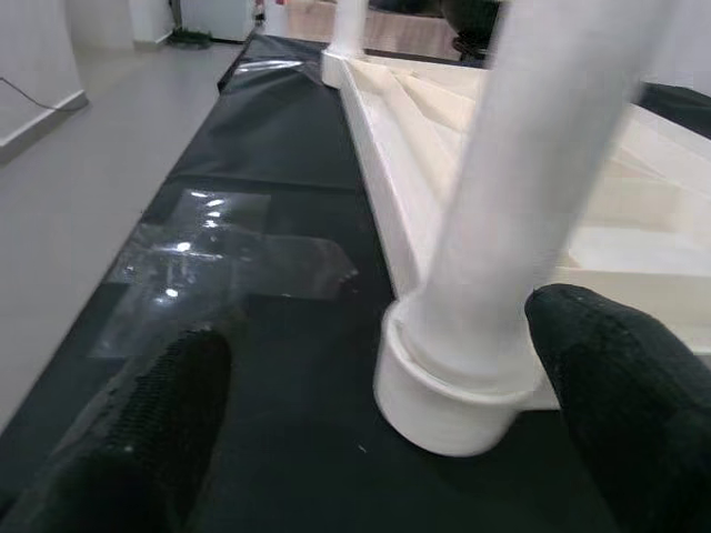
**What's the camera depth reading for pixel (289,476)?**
The depth is 16.9 centimetres.

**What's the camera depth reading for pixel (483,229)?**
The depth is 14.0 centimetres.

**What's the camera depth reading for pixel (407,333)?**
The depth is 17.5 centimetres.

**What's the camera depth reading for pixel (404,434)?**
The depth is 18.5 centimetres.

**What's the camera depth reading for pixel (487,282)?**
The depth is 14.6 centimetres.

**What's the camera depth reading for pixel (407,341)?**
The depth is 17.4 centimetres.

